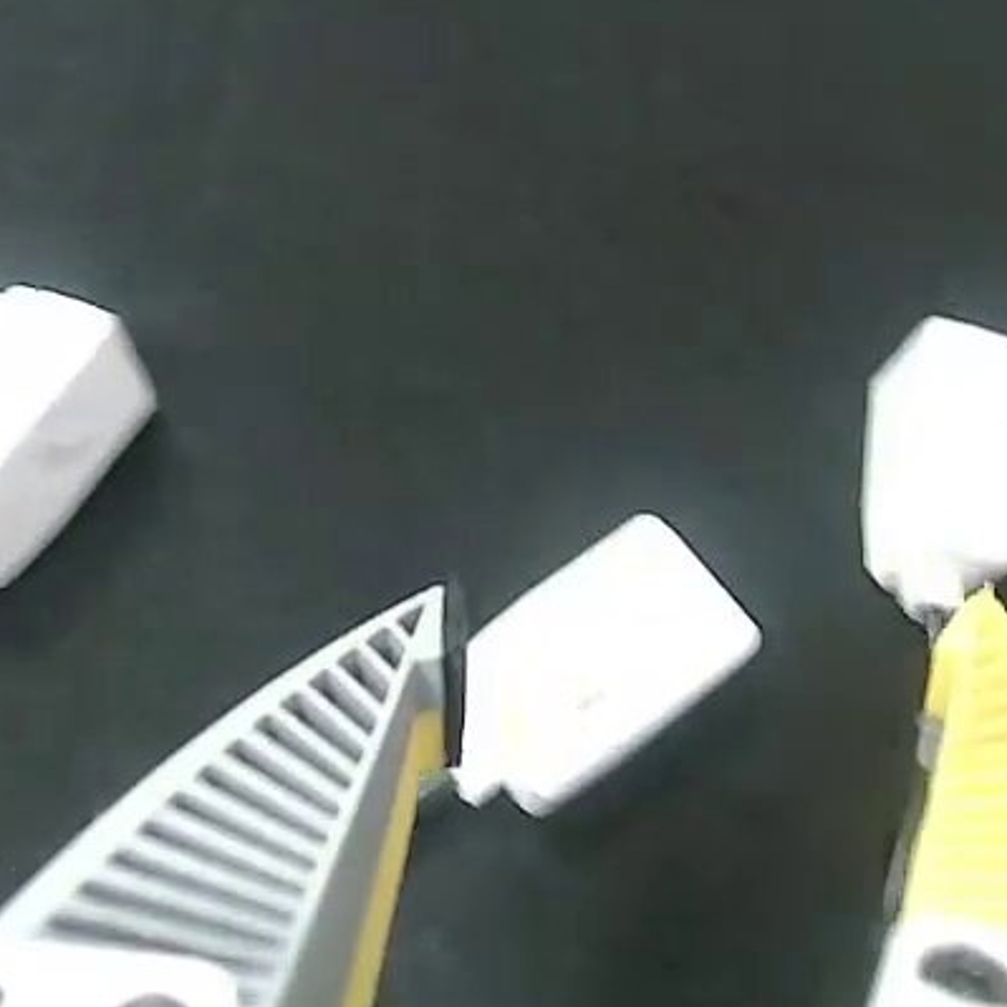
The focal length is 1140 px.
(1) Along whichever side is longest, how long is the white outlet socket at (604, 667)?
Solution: about 57 mm
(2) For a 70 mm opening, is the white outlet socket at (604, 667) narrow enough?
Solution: yes
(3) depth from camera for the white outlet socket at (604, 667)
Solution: about 196 mm
